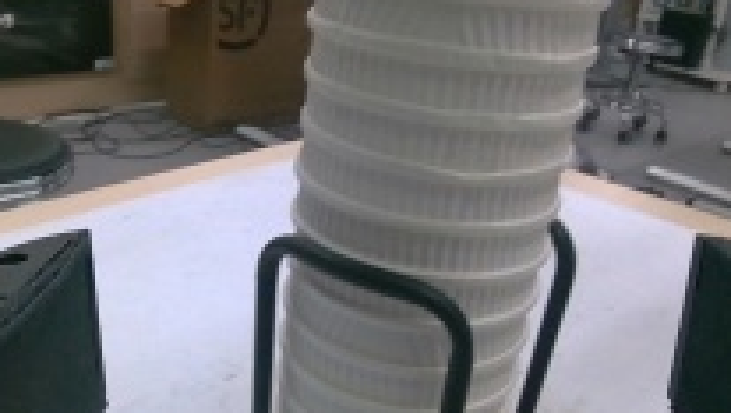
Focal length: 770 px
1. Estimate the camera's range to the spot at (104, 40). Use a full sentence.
In camera coordinates, the spot at (104, 40) has a depth of 2.87 meters.
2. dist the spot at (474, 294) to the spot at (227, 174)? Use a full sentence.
The spot at (227, 174) lies at a distance from the spot at (474, 294) of about 0.44 meters.
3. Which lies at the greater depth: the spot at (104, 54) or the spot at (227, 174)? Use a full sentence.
For the spot at (104, 54) versus the spot at (227, 174), the deeper object is the spot at (104, 54).
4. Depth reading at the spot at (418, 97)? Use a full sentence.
The range from the camera to the spot at (418, 97) is 0.19 meters.
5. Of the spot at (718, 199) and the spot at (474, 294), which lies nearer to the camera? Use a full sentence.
When the spot at (718, 199) and the spot at (474, 294) are compared by distance to the camera, the closer is the spot at (474, 294).
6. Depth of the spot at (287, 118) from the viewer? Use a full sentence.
From the viewpoint of this photo, the spot at (287, 118) is 2.91 meters away.
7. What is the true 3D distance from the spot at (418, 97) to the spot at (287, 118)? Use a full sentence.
A string stretched from the spot at (418, 97) to the spot at (287, 118) would measure 2.76 meters.
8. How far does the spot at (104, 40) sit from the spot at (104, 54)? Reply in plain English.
Straight-line distance, the spot at (104, 54) to the spot at (104, 40): 0.05 meters.
